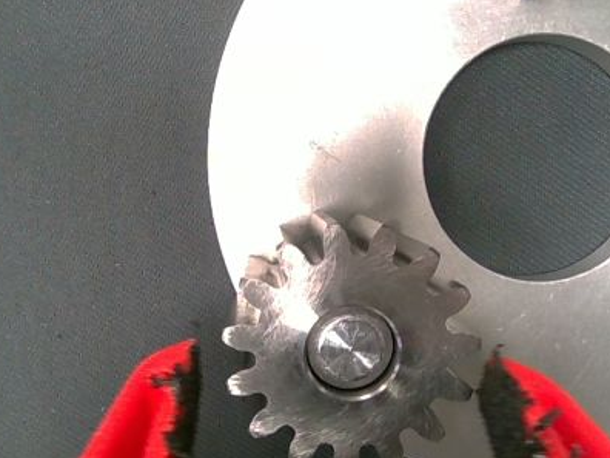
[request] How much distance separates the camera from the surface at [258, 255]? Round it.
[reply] 12 centimeters
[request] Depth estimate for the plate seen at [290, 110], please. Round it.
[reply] 12 centimeters
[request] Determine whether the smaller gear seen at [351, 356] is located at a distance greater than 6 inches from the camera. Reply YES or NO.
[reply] NO
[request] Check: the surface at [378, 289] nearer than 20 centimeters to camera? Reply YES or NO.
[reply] YES
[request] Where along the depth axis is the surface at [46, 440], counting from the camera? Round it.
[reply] 13 centimeters
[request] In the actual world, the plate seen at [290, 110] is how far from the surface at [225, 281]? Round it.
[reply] 4 centimeters
